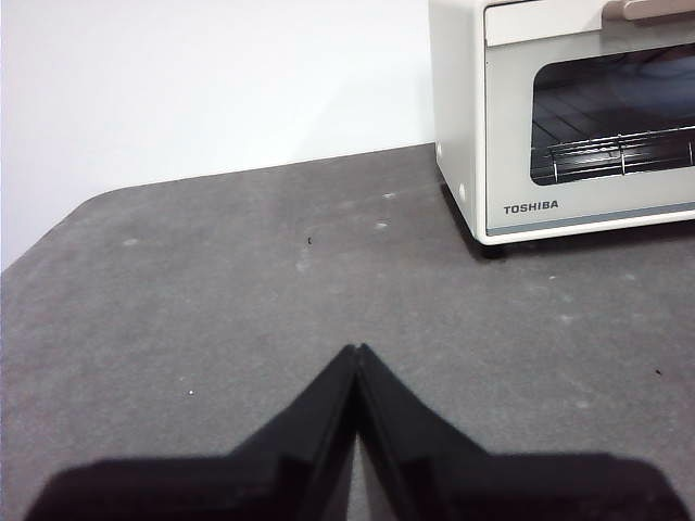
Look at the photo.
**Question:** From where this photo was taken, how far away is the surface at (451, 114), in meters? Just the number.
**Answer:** 0.436

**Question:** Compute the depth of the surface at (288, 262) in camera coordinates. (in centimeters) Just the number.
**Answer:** 47.3

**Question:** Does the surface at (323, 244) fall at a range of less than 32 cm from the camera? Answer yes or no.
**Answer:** no

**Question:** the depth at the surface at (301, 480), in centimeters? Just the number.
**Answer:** 6.6

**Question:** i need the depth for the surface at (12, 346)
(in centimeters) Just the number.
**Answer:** 41.2

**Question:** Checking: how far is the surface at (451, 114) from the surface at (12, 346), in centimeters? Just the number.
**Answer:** 42.2

